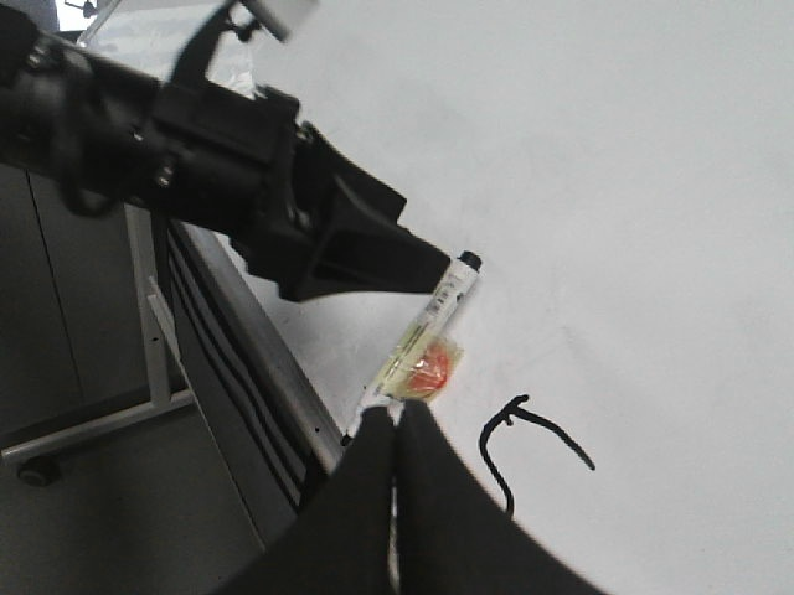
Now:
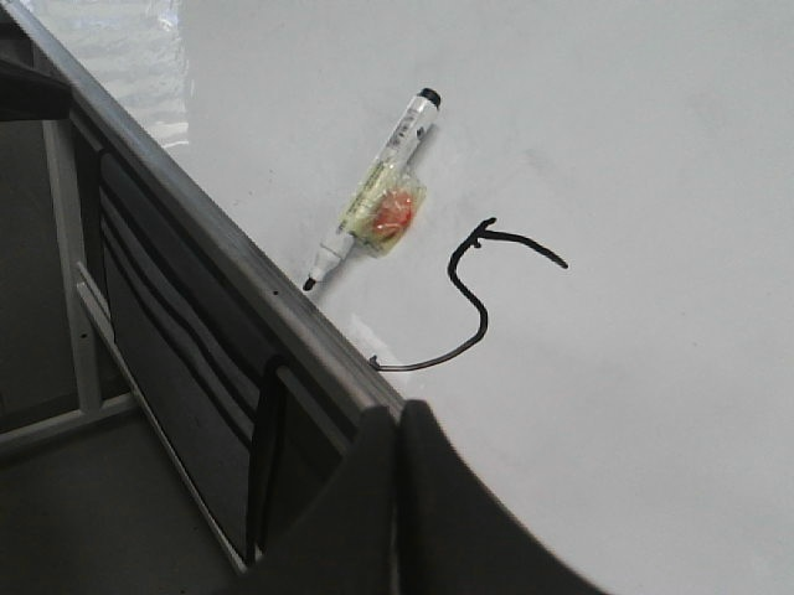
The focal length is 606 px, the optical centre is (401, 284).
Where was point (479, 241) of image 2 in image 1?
[511, 417]
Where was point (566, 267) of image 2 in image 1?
[593, 468]
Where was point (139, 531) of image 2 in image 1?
[202, 520]
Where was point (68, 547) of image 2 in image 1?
[139, 530]
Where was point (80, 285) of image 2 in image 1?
[151, 297]
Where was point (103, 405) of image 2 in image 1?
[172, 398]
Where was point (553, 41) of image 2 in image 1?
[600, 205]
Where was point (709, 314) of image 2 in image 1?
[728, 557]
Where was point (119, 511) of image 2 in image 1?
[184, 499]
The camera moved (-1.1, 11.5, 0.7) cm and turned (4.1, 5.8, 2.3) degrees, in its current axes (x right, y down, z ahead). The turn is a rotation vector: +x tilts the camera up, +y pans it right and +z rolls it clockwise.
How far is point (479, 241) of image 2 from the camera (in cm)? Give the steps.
In image 1: (511, 417)
Lens distortion: small
Without the rotation = (511, 417) rotated by (-4.1, -5.8, -2.3) degrees = (456, 458)
Parallax in y = 458 − 241 = 217 px
Pixels from centre = 458 − 284 = 174 px
Depth = (focal length × move down − pixels from centre × move ahead) / parallax = (606 × 11.5 − 174 × 0.7) / 217 = (6969 − 121.8) / 217 = 6847.2 / 217 = 31.6 cm
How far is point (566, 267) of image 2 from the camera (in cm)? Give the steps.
In image 1: (593, 468)
Lens distortion: small
Without the rotation = (593, 468) rotated by (-4.1, -5.8, -2.3) degrees = (539, 504)
Parallax in y = 504 − 267 = 237 px
Pixels from centre = 504 − 284 = 220 px
Depth = (focal length × move down − pixels from centre × move ahead) / parallax = (606 × 11.5 − 220 × 0.7) / 237 = (6969 − 154) / 237 = 6815 / 237 = 28.8 cm
